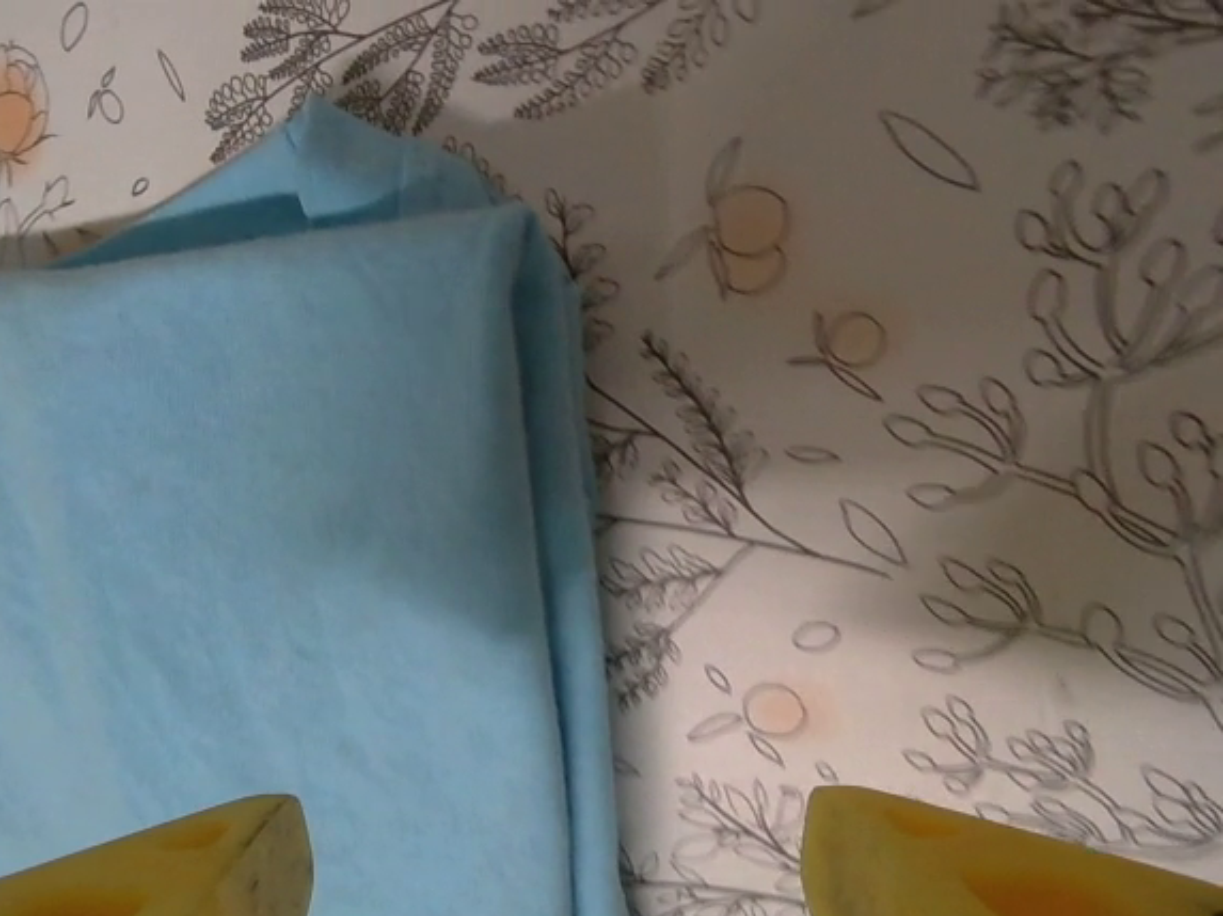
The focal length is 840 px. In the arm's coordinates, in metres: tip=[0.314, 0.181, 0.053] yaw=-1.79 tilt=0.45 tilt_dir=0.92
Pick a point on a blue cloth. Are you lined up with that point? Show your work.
Blue cloth: pixel (225, 492)
Spot straight below the gripper: (658, 679)
Gap right in the image ≈ -0.065 m
Gap up in the image ≈ 0.029 m
Image right, in the arm's axes = (cos(yaw), sin(yaw)) = (cos(-1.79), sin(-1.79)) = (-0.217, -0.976)
Image up, in the arm's axes = (-sin(yaw), cos(yaw)) = (0.976, -0.217)
Move = gap right × image right + gap up × image up = -0.065 × (-0.217, -0.976) + 0.029 × (0.976, -0.217) = (0.042, 0.057) m
Goal = tip + move = (0.314, 0.181) + (0.042, 0.057) = (0.356, 0.238) m
Distance to move = √(0.042² + 0.057²) = 0.071 m
Lined up (within 0.02 m)? 0.071 ≥ 0.02, so no
